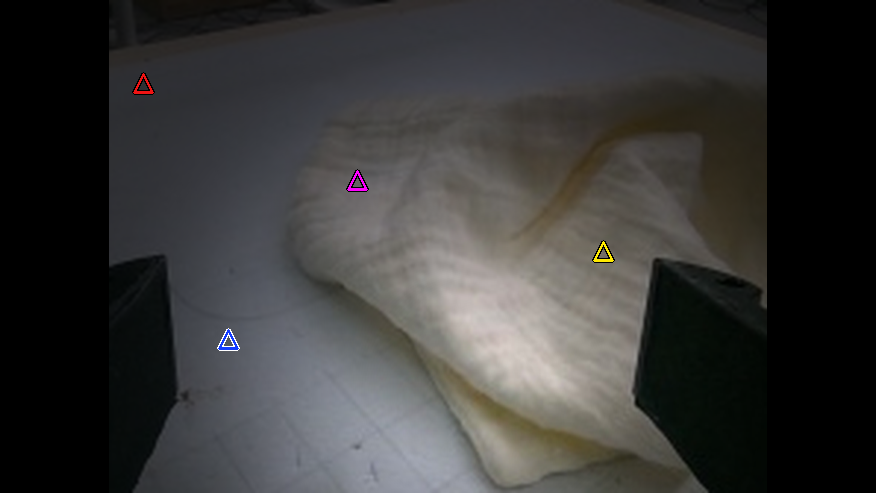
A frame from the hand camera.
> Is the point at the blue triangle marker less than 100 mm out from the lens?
no
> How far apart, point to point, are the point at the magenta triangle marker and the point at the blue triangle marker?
approximately 85 mm
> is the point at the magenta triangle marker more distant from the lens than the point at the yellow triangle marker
yes
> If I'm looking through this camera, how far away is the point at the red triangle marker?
approximately 340 mm
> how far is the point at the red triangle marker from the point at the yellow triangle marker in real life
approximately 272 mm
